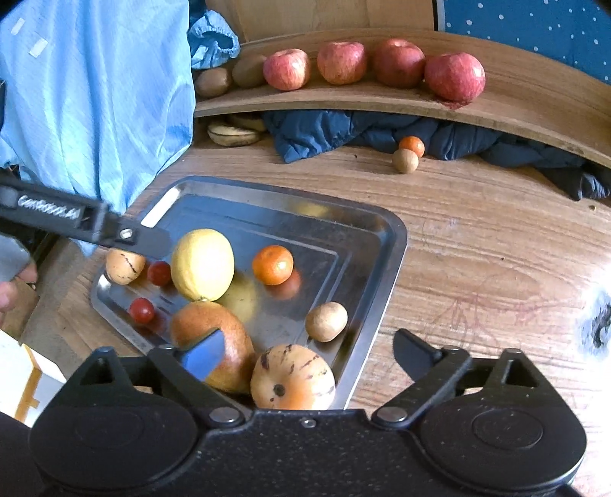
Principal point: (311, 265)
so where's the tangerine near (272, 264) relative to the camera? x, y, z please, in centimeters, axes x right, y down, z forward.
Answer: (-2.9, 0.1, 22.3)
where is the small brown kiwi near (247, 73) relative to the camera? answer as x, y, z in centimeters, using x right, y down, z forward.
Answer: (-9.0, -27.6, 34.0)
